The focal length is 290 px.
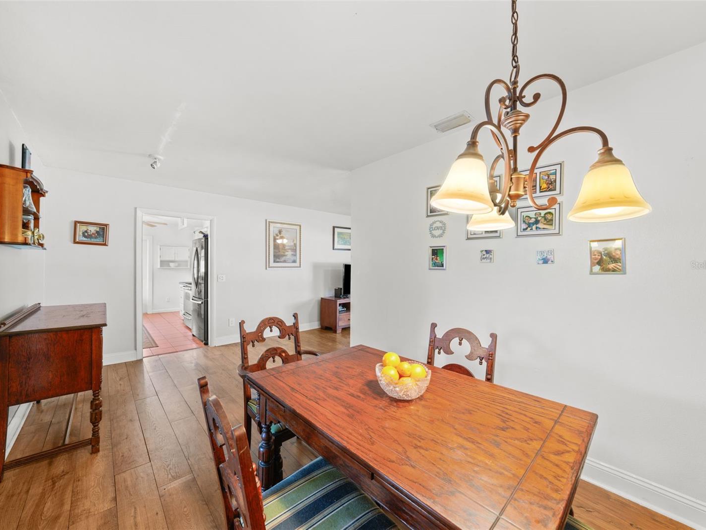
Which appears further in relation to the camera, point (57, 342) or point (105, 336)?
point (105, 336)

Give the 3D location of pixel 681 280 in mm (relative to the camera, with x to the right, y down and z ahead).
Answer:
(1699, 81, 1634)

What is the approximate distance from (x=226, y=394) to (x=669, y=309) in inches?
131

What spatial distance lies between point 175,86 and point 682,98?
2852 mm

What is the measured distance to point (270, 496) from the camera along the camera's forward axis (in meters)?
1.07

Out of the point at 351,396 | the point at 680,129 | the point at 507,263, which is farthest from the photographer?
the point at 507,263

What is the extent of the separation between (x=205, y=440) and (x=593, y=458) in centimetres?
256

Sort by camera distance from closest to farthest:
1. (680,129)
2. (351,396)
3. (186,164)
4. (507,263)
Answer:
1. (351,396)
2. (680,129)
3. (507,263)
4. (186,164)

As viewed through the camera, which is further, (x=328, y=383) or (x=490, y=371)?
(x=490, y=371)

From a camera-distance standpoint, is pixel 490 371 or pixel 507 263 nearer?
pixel 490 371

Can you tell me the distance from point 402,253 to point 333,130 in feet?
4.23

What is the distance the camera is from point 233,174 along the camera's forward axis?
353cm

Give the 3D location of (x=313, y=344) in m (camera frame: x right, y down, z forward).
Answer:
(-0.66, 1.28, 4.72)

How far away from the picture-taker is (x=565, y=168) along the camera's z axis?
77.1 inches

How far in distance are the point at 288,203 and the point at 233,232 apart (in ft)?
3.67

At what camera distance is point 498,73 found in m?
1.77

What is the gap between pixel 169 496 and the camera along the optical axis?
160 cm

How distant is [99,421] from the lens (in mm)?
1933

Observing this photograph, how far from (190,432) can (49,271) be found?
2734mm

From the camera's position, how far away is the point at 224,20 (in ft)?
4.37

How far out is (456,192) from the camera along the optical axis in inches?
39.3

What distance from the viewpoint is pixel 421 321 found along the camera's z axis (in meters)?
2.74

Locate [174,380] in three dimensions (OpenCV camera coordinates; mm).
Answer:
(-2001, 1277, 3161)
